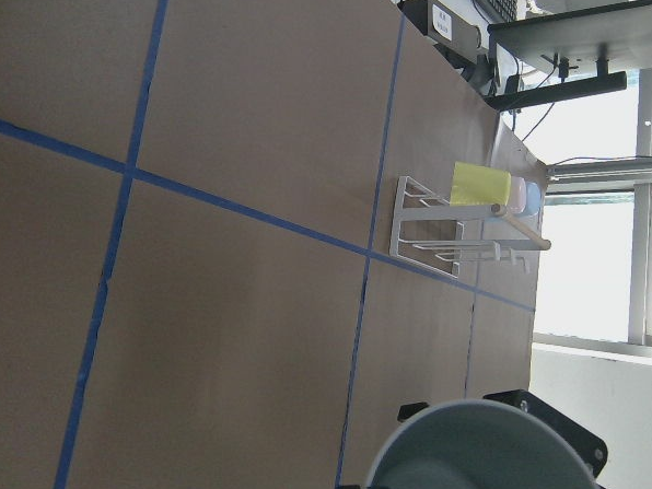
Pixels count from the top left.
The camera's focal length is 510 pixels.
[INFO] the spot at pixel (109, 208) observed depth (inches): 17.8
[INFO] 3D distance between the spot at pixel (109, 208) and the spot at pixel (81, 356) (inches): 5.1
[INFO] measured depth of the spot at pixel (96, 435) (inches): 17.6
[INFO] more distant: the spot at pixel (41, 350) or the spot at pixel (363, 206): spot at pixel (363, 206)
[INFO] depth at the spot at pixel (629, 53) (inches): 42.4
